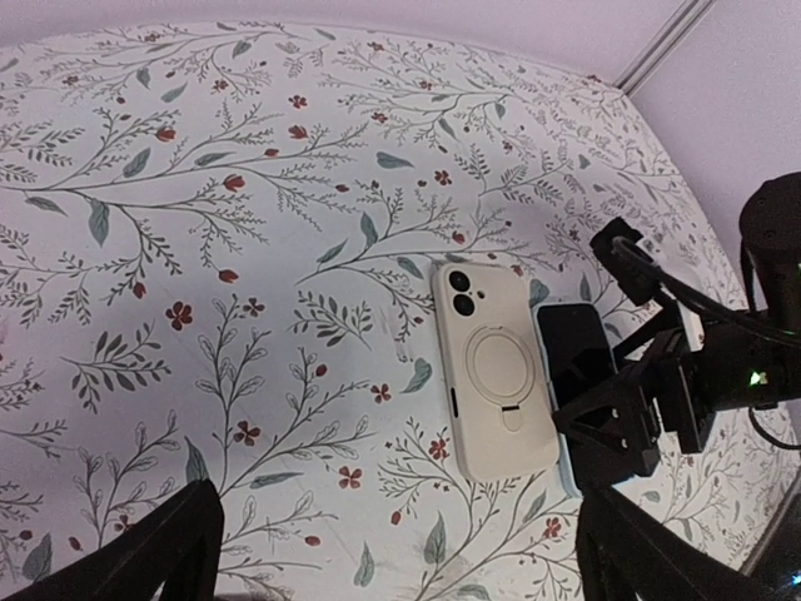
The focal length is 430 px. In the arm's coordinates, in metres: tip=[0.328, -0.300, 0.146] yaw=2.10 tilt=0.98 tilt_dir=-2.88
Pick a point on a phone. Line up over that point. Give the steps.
Phone: pixel (505, 431)
Where the gripper would land: (303, 503)
Offset right in the picture ≈ 0.122 m
Offset up in the picture ≈ 0.046 m
Picture right, in the arm's axes = (cos(yaw), sin(yaw)) = (cos(2.10), sin(2.10)) = (-0.505, 0.863)
Picture up, in the arm's axes = (-sin(yaw), cos(yaw)) = (-0.863, -0.505)
Move = offset right * picture right + offset up * picture up = 0.122 * (-0.505, 0.863) + 0.046 * (-0.863, -0.505) = (-0.101, 0.082) m
New position = tip + move = (0.328, -0.300) + (-0.101, 0.082) = (0.227, -0.218) m
Distance to move = sqrt((-0.101)^2 + 0.082^2) = 0.130 m
Lined up before moving (within 0.02 m)? 0.130 >= 0.02, so no
